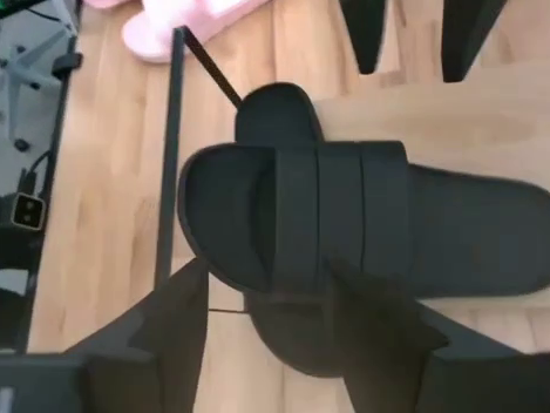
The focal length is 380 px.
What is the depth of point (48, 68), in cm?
200.1
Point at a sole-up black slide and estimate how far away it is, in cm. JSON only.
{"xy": [460, 235], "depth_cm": 23.6}
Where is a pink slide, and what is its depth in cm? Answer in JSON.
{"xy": [204, 9], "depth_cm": 47.3}
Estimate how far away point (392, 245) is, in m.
0.210
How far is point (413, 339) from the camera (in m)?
0.063
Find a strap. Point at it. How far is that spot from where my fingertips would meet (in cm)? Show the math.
Where the fingertips would meet: pixel (269, 268), depth ≈ 10.9 cm
Strap: pixel (296, 258), depth ≈ 21.6 cm
Ahead = object depth − fingertip depth = 21.6 − 10.9 = 10.7 cm
Right of the fingertips ≈ 2.5 cm
Down from the fingertips ≈ 1.3 cm
Distance = √(ahead² + right² + down²) = √(10.7² + 2.5² + 1.3²) = 11.1 cm
